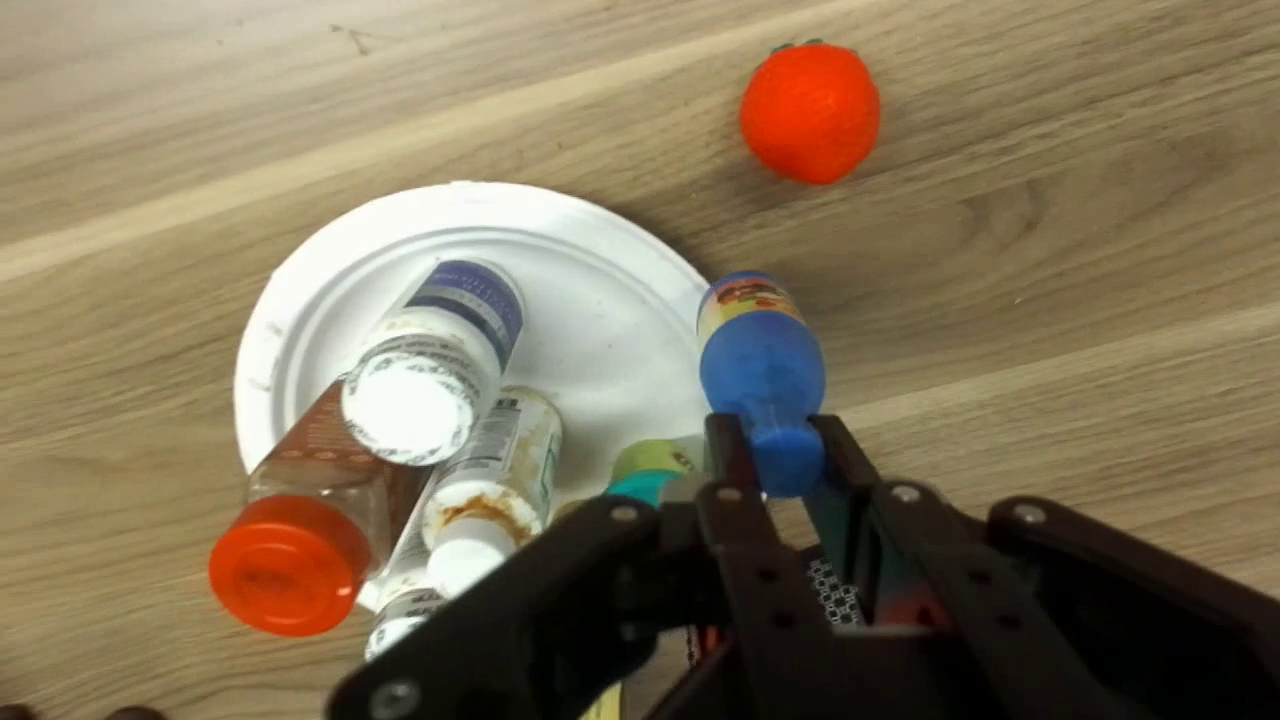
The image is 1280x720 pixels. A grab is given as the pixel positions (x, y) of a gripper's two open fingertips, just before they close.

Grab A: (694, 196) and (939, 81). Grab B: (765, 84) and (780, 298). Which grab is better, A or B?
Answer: A

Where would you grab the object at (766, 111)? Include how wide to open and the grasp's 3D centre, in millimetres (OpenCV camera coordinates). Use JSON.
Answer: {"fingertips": [[758, 194], [852, 11]], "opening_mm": 65, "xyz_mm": [54, -88, 250]}

